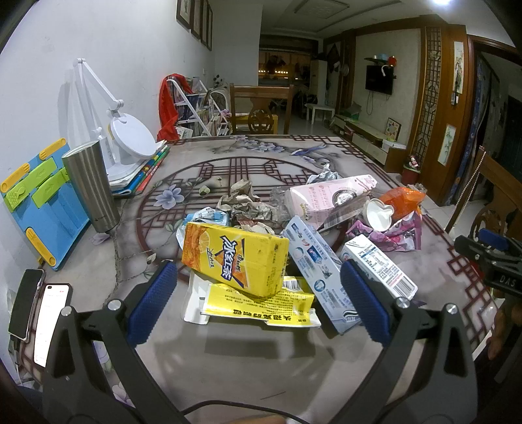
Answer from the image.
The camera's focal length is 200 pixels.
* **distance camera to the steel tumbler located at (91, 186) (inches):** 10.4
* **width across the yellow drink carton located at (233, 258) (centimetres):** 5.9
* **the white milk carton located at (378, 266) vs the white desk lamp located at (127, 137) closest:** white milk carton
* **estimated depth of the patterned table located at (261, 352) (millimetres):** 170
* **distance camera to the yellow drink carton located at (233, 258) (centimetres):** 18.9
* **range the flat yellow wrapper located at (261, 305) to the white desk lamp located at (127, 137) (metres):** 0.471
